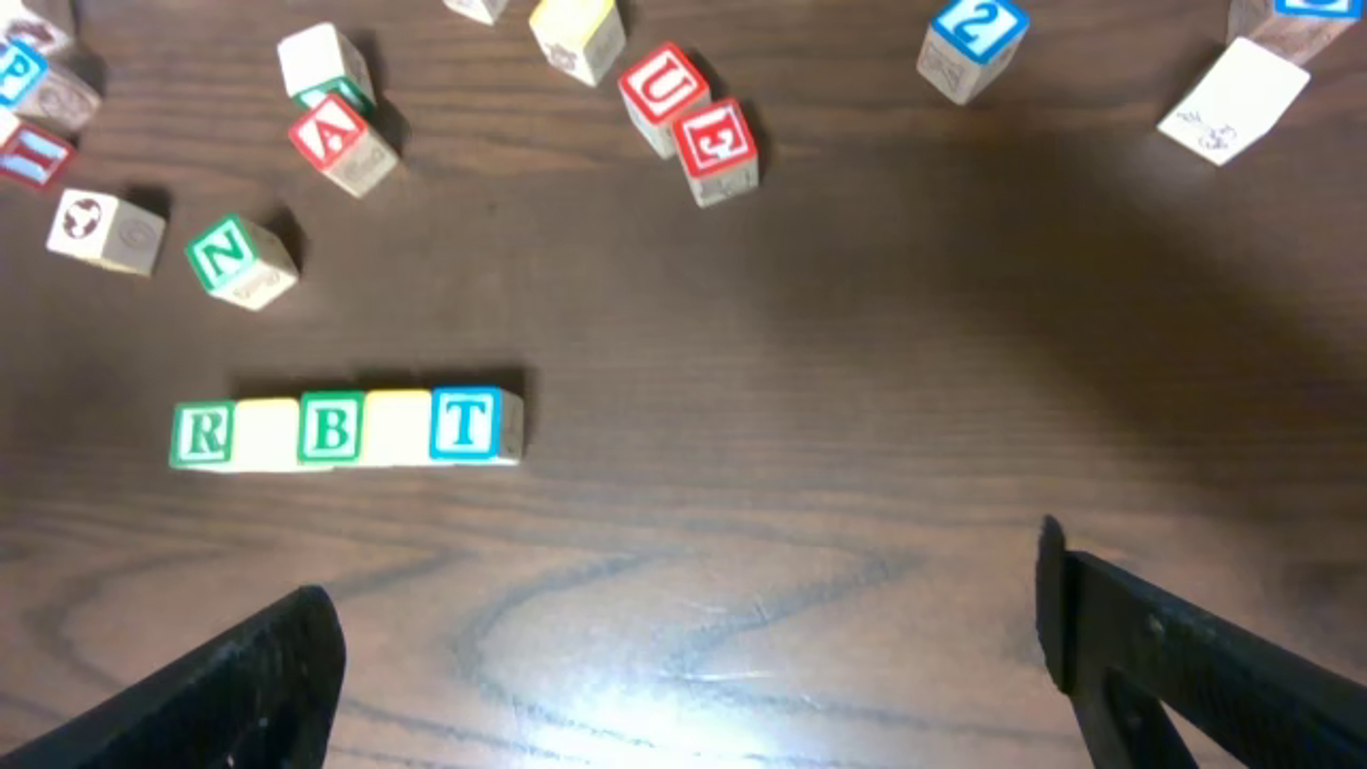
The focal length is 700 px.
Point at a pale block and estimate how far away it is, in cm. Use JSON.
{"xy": [567, 39], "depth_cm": 30.9}
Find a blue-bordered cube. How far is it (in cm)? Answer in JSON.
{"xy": [477, 413], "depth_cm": 28.4}
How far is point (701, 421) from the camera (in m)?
0.302
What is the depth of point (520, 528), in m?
0.305
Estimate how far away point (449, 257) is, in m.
0.331
